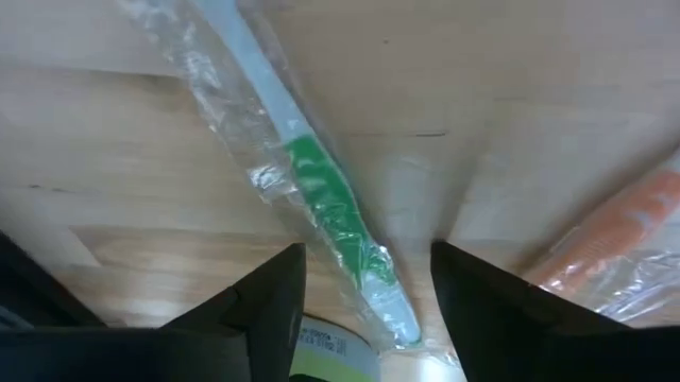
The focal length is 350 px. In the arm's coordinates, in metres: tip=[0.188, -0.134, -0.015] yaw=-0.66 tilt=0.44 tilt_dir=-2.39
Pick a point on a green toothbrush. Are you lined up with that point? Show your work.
Green toothbrush: at (323, 202)
Going straight down, the gripper lands at: (374, 254)
Error right in the picture ~ -0.015 m
Error up in the picture ~ 0.021 m
Picture right, in the arm's axes = (cos(yaw), sin(yaw)) = (cos(-0.66), sin(-0.66)) = (0.790, -0.613)
Picture up, in the arm's axes = (-sin(yaw), cos(yaw)) = (0.613, 0.790)
Move = error right * picture right + error up * picture up = -0.015 * (0.790, -0.613) + 0.021 * (0.613, 0.790) = (0.001, 0.026) m
Target = tip + move = (0.188, -0.134) + (0.001, 0.026) = (0.189, -0.108) m
Length of the move = sqrt(0.001**2 + 0.026**2) = 0.026 m
Lined up (within 0.02 m)? 0.026 >= 0.02, so no
